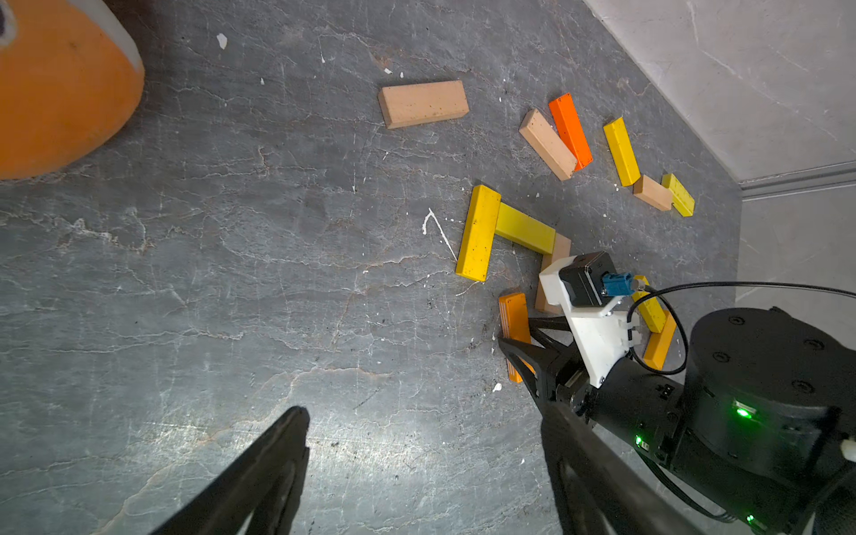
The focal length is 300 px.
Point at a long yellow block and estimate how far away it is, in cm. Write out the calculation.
Pixel: (477, 244)
Edge pixels: (469, 278), (488, 188)
Span in the image = √((488 - 469)² + (278 - 188)²) = 92 px
Real span ≈ 9.0 cm
Depth = focal length × real span / span in the image = 300 × 9.0 / 92 = 29.3 cm
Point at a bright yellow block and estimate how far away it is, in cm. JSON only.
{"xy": [616, 130], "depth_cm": 42.6}
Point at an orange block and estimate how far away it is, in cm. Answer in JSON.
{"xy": [563, 110], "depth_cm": 37.3}
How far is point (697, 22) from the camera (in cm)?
45.5
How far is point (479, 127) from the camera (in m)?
0.326
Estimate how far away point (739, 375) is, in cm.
15.3
